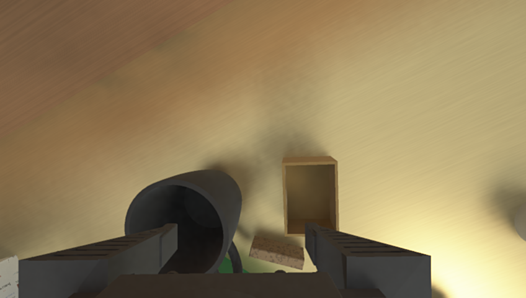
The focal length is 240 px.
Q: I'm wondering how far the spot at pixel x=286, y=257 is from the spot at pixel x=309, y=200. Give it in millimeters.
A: 60 millimeters
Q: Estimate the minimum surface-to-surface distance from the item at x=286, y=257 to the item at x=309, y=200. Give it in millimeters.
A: 25 millimeters
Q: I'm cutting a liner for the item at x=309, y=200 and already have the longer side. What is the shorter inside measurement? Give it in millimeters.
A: 44 millimeters
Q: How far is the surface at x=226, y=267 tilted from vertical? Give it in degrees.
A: 0 degrees
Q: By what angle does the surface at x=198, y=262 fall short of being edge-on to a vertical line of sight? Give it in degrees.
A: 3 degrees
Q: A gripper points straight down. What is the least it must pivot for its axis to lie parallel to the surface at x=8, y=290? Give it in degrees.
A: 0 degrees
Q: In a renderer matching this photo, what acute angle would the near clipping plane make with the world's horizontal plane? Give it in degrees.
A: 8 degrees
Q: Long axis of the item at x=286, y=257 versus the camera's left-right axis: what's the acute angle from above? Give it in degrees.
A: 11 degrees
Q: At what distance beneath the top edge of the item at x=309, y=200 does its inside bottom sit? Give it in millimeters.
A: 37 millimeters
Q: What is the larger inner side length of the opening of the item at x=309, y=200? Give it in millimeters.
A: 64 millimeters
